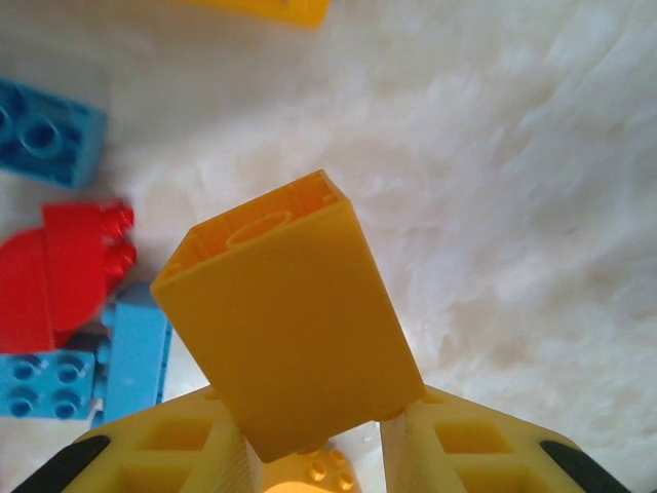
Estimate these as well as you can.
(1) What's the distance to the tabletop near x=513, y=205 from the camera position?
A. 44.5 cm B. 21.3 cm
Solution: B
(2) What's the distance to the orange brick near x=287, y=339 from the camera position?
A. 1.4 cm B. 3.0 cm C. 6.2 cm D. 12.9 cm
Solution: C
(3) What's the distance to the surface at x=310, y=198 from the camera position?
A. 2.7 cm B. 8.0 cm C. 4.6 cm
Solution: B
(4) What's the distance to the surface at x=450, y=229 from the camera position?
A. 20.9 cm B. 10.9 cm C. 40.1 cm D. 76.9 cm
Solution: A
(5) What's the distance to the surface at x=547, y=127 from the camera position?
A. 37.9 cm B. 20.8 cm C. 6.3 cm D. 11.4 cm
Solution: B
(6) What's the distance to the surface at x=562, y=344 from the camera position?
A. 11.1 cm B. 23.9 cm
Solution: B
